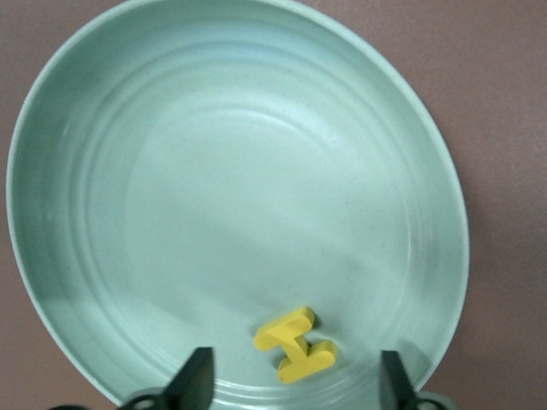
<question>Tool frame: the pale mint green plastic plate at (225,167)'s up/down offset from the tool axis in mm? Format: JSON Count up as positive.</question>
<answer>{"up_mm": 90}</answer>
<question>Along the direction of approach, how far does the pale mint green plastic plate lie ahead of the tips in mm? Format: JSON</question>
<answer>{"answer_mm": 13}</answer>
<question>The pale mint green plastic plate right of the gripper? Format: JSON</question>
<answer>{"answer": false}</answer>
